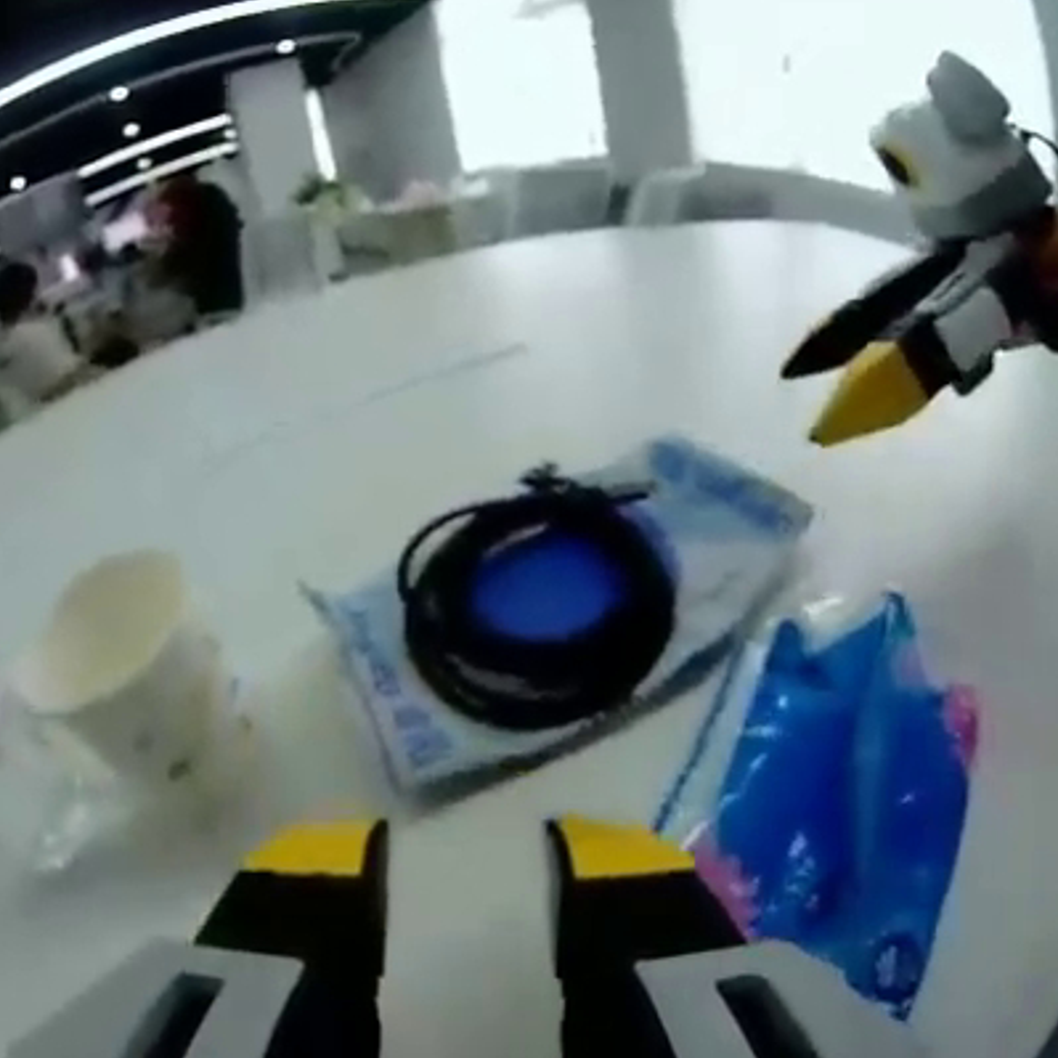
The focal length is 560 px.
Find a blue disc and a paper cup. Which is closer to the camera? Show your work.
Blue disc: pixel (550, 584), depth: about 23.2 cm
Paper cup: pixel (125, 669), depth: about 13.9 cm
Depths: 13.9 < 23.2
Closer to the camera: paper cup
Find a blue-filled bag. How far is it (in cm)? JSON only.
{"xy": [825, 841], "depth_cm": 12.1}
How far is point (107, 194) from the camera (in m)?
3.521
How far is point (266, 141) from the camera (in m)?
3.855
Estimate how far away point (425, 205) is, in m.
2.695
